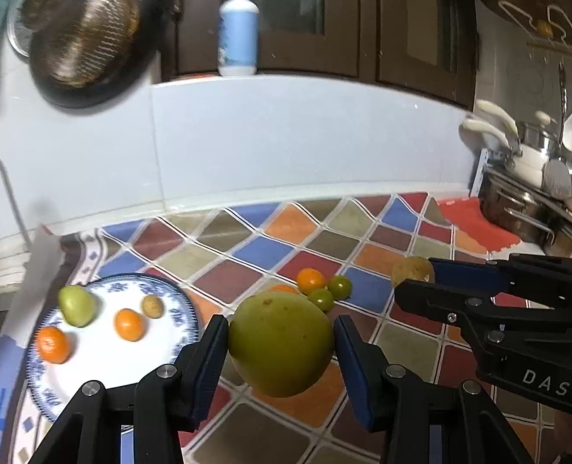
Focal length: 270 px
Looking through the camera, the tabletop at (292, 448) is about 0.153m away.
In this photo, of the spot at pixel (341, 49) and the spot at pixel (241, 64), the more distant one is the spot at pixel (341, 49).
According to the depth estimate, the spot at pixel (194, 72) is 0.377m from the camera.
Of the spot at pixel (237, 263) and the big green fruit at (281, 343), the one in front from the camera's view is the big green fruit at (281, 343).
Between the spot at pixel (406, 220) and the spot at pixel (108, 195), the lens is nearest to the spot at pixel (108, 195).
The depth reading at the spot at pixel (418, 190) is 0.537m.
